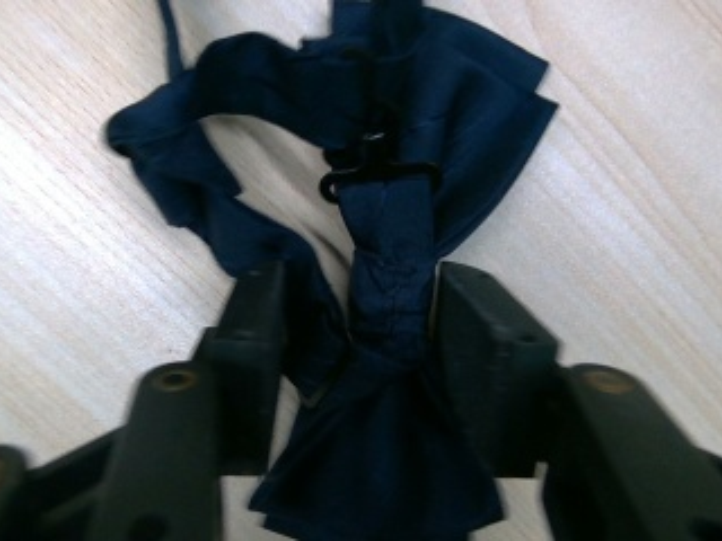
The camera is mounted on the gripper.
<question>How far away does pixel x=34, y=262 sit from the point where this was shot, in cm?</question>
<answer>Estimated at 10.6 cm.</answer>
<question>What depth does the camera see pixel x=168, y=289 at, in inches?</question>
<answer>I'd estimate 4.3 in.</answer>
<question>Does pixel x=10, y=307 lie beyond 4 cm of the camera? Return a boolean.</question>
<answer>True</answer>
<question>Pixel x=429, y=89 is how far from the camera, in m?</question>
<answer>Looks like 0.090 m.</answer>
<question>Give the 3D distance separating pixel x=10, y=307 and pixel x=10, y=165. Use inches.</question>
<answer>Just about 1.3 in.</answer>
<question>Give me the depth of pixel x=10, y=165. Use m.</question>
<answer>Somewhere near 0.103 m.</answer>
